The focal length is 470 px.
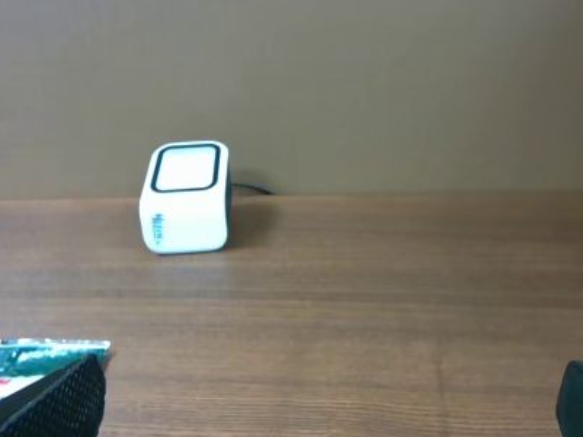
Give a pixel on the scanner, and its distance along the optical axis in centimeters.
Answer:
(186,199), 50.2 centimeters

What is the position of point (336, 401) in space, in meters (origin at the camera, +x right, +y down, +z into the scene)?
(0.032, 0.125, 0.323)

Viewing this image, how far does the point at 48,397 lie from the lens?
8.1cm

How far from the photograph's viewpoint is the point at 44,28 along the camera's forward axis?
1.911 feet

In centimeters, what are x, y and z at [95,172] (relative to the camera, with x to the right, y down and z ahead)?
(-26.6, -6.4, 66.6)

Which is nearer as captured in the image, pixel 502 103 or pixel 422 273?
pixel 422 273

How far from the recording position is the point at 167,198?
50.4cm

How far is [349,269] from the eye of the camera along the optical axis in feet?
1.541

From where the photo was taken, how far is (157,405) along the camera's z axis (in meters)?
0.335

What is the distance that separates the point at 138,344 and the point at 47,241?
0.250 metres

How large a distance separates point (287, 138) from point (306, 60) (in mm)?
102

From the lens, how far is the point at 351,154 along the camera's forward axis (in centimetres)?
60.9

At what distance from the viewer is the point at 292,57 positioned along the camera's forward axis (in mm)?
561

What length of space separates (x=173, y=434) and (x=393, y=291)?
0.220m

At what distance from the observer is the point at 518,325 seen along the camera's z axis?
37.4 cm

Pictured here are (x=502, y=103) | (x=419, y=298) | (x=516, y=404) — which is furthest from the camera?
(x=502, y=103)

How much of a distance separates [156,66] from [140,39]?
34mm

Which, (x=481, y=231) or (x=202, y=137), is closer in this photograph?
(x=481, y=231)
